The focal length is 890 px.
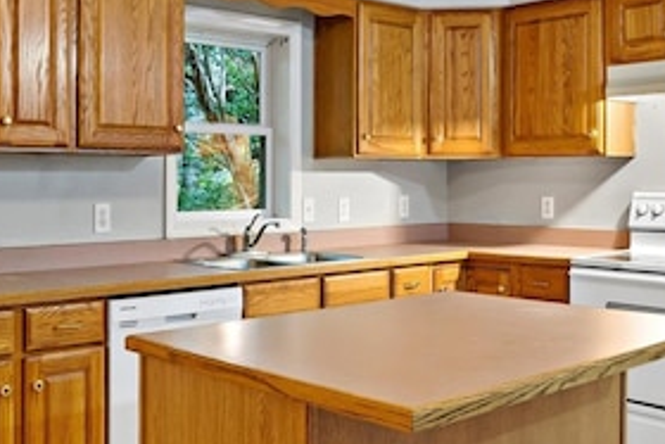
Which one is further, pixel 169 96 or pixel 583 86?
pixel 583 86

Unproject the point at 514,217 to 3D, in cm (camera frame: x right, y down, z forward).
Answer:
(96, -2, 489)

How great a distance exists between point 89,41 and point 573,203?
2.61m

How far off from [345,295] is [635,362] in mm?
2007

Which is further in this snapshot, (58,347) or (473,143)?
(473,143)

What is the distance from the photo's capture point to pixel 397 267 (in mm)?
3981

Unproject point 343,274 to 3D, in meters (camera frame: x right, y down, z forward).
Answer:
(0.04, 0.22, 3.75)

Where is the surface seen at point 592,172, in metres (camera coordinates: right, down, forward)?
(1.28, -0.25, 4.58)

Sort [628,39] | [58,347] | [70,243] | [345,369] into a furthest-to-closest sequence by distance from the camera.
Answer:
[628,39] → [70,243] → [58,347] → [345,369]

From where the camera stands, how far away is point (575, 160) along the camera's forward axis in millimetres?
4620

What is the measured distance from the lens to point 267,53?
4.44 metres

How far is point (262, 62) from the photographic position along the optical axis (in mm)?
4422

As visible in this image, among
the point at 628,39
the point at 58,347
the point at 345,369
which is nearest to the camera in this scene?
the point at 345,369

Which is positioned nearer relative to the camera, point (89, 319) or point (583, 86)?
point (89, 319)

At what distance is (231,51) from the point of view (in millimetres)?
4280

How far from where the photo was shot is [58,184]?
343 cm

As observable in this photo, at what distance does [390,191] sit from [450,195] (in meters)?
0.47

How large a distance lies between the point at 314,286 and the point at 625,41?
1835mm

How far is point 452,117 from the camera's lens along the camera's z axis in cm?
462

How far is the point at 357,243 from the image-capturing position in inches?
183

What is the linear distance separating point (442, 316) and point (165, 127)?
164cm

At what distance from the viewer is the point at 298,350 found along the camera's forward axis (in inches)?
70.2

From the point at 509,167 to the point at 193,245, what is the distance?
188cm
